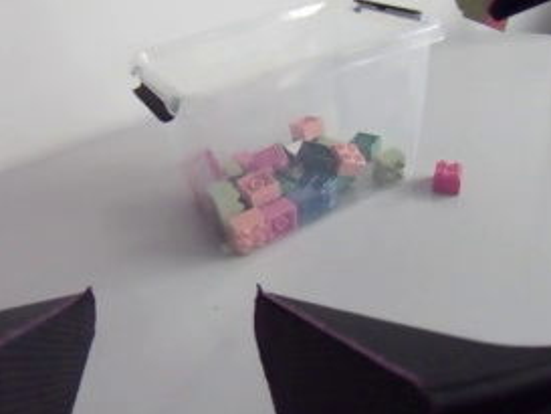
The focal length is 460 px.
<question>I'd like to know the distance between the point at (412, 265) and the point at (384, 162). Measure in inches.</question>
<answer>4.7 in.</answer>
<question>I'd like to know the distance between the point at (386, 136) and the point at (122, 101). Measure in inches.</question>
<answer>18.3 in.</answer>
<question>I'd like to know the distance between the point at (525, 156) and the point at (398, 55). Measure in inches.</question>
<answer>10.3 in.</answer>
